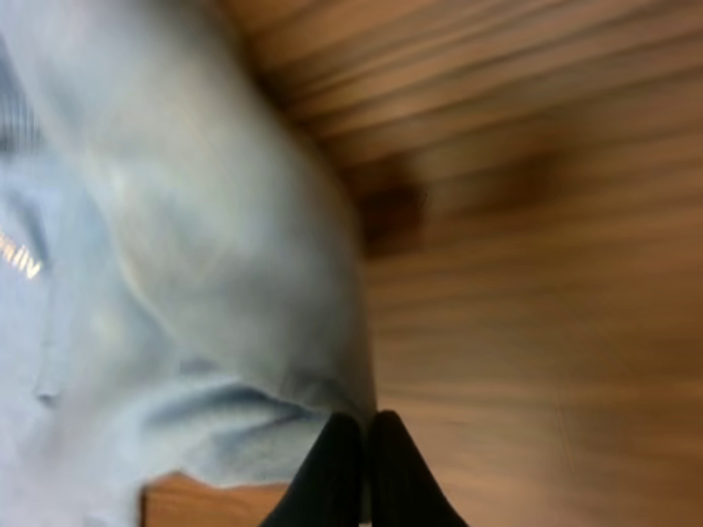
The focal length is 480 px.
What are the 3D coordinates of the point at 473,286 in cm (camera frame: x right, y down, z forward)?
(3.6, 0.7, 13.9)

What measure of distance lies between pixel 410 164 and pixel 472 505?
0.377 feet

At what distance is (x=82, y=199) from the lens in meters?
0.168

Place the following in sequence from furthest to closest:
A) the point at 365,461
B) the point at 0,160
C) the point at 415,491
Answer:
the point at 0,160 > the point at 365,461 > the point at 415,491

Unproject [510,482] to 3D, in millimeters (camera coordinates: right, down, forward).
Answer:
(52, 71, 153)

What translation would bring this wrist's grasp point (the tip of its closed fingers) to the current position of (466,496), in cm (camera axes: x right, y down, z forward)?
(3.7, 4.4, 6.4)

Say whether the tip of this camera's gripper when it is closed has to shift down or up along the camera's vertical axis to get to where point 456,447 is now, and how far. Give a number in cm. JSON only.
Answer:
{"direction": "down", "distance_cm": 2.6}

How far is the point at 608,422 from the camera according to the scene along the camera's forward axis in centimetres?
13.8

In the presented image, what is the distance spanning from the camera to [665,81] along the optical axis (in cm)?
11.2

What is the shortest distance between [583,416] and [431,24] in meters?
0.120

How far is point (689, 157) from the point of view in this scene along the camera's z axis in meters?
0.115

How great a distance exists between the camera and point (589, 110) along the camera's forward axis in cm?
11.8

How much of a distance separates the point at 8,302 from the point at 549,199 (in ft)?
0.668

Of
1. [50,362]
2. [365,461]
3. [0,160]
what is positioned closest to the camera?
[365,461]

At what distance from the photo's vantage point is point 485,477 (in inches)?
6.09

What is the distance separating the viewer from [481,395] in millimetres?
147

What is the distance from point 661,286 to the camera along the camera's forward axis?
12.5 centimetres

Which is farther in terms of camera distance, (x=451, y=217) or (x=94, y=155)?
(x=94, y=155)

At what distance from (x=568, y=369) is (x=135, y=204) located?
14.5 cm

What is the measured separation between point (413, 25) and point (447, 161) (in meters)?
0.037

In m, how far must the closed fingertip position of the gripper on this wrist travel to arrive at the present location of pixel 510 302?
0.065

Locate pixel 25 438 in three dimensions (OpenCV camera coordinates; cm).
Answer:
(-14.3, 7.7, 21.1)

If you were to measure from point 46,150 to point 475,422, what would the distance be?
0.565 feet

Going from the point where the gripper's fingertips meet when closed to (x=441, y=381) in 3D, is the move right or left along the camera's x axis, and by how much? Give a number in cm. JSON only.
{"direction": "right", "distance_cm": 2.6}

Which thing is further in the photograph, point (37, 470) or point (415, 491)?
point (37, 470)

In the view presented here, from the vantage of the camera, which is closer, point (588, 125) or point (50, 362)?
point (588, 125)

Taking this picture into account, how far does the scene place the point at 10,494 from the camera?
0.222 m
